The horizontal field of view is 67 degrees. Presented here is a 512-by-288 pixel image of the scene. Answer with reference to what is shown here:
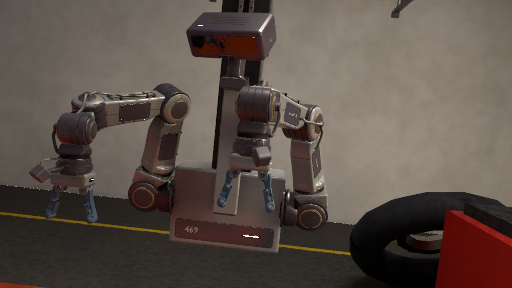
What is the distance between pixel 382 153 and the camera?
5.017 meters

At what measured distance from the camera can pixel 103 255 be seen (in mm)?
3289

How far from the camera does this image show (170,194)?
1.019 meters

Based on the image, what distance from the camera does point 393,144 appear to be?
500.1 cm

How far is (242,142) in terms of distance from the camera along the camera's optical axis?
0.672 m

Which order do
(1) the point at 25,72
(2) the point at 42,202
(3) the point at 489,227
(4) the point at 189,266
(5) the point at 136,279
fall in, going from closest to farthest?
(3) the point at 489,227 → (5) the point at 136,279 → (4) the point at 189,266 → (2) the point at 42,202 → (1) the point at 25,72

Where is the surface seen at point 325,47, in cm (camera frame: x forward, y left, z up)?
(495.7, -88.4, 122.7)

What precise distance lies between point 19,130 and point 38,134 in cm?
26.7

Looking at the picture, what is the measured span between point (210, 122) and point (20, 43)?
2.733 meters

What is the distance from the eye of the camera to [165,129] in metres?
0.983

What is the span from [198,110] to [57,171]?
4.398m

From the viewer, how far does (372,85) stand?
16.275ft

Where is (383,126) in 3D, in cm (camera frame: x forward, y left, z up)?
(499.1, -163.2, 22.4)

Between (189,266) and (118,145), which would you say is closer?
(189,266)

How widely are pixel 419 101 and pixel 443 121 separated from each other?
397mm

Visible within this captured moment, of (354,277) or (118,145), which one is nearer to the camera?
(354,277)

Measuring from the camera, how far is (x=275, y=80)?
5.021 metres

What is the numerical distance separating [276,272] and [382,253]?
898 mm

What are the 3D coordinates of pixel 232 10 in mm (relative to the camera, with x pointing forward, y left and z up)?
(1007, 61, 345)

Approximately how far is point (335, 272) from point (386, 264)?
0.545m

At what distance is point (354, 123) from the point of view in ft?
16.431

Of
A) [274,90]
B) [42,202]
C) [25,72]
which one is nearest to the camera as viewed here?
[274,90]

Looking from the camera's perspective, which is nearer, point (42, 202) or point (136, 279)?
point (136, 279)
